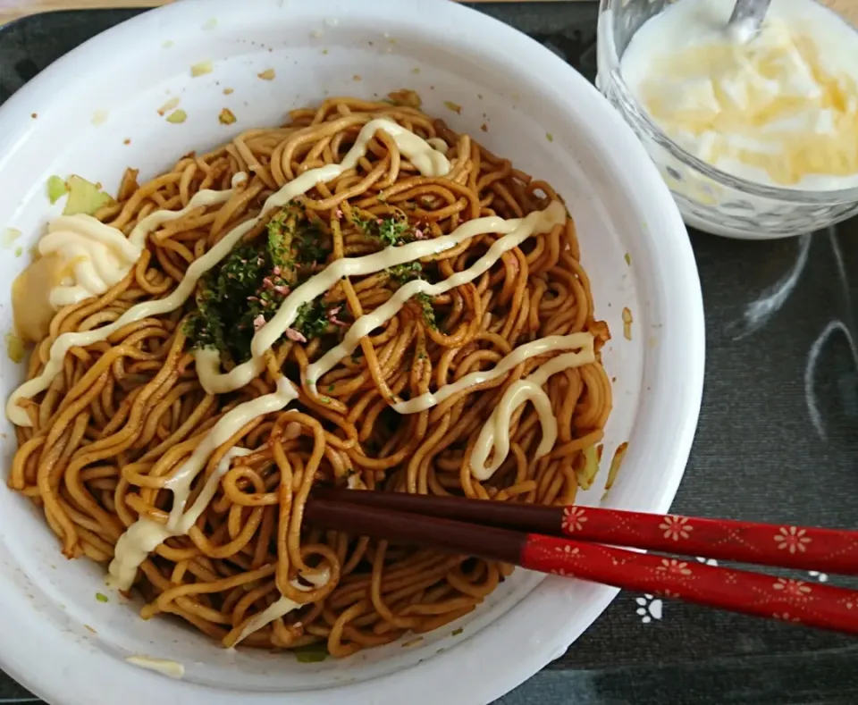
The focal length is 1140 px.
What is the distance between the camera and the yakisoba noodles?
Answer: 301 mm
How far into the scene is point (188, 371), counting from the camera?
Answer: 315 mm
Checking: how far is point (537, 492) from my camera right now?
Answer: 305 mm
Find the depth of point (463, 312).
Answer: 315 mm
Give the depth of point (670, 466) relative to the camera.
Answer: 282 mm
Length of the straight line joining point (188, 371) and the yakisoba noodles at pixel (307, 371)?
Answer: 37 mm
